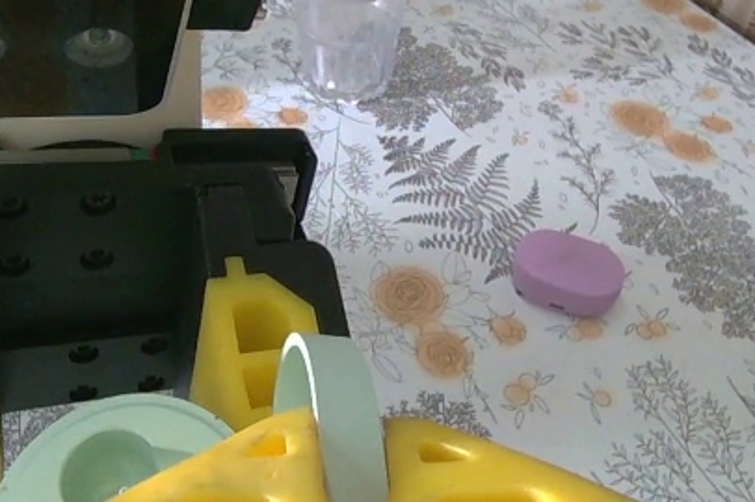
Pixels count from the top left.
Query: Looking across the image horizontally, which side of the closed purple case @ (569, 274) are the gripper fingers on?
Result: Left
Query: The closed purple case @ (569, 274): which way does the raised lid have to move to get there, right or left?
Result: Right
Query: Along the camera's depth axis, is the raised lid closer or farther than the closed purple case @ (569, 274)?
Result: Closer
